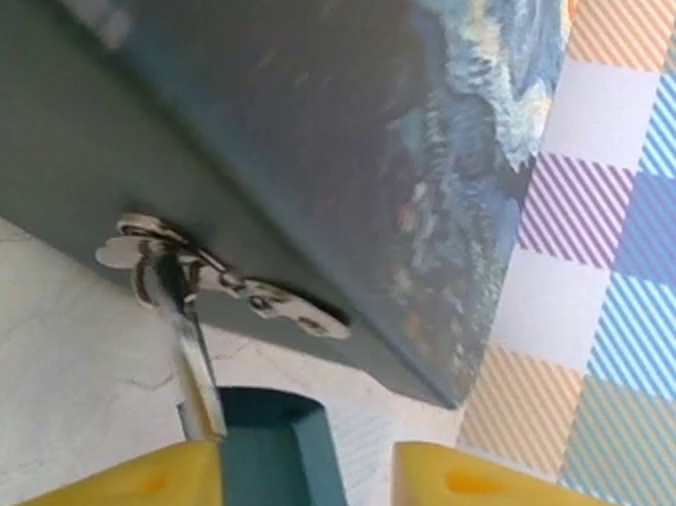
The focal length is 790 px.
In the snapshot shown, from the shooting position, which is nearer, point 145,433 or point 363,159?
point 363,159

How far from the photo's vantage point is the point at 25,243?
0.497 ft

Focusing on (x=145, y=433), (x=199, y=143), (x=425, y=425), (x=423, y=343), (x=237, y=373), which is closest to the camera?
(x=199, y=143)

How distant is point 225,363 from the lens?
24.2cm

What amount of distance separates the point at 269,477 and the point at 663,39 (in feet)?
2.240

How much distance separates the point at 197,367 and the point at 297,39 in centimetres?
4.7

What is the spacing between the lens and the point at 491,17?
130mm

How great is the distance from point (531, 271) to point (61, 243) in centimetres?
59.6

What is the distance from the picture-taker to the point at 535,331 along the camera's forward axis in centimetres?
69.2

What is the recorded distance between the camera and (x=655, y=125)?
2.224 feet

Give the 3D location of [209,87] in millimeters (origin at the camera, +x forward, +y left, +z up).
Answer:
(64, 11, 14)

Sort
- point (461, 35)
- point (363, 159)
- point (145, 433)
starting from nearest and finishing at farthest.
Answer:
point (363, 159) < point (461, 35) < point (145, 433)

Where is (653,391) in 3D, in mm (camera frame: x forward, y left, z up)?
(656, -254, -111)

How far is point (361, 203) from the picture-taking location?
0.099 metres

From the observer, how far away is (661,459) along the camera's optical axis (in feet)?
2.130

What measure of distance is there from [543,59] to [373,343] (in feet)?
0.283

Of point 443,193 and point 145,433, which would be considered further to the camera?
point 145,433

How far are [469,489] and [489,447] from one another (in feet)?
2.098

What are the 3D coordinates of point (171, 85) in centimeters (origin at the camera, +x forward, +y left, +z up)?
(6.0, 1.3, 1.3)

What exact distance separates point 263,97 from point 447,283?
7.9cm

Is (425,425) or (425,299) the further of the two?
(425,425)

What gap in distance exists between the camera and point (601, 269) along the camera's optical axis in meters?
0.679

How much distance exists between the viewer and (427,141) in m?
0.115
